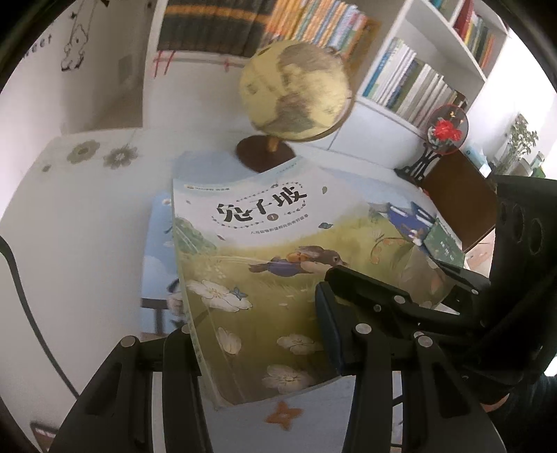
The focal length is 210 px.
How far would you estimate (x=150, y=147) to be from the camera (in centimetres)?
35.9

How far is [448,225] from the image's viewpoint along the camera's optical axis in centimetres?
59.6

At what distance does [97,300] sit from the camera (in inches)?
7.15

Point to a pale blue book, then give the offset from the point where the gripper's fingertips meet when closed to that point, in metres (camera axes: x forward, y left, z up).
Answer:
[158, 265], offset (0.076, 0.128, -0.001)

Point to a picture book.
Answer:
(261, 227)

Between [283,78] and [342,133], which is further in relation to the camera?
[342,133]

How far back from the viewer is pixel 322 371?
0.086 m

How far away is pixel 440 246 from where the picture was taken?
451 mm

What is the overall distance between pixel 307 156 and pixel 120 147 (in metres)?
0.439

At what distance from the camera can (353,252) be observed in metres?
0.154

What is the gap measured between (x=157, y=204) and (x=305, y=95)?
0.251 meters

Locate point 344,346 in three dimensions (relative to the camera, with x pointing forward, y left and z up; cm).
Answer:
(7.0, -2.6, -4.3)

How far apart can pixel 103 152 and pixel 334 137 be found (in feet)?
1.906

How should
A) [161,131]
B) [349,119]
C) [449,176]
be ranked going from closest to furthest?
[161,131] < [349,119] < [449,176]

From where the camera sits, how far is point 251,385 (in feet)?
0.225

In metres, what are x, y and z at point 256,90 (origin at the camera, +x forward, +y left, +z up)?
(0.267, 0.030, 0.210)

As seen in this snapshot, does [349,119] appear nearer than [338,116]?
No

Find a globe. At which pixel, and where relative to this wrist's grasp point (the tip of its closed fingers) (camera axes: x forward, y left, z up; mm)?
(296, 91), offset (119, -29, 231)

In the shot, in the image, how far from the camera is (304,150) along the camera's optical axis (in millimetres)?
525

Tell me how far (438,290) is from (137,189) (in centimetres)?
39.6

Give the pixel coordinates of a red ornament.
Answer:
(447,129)
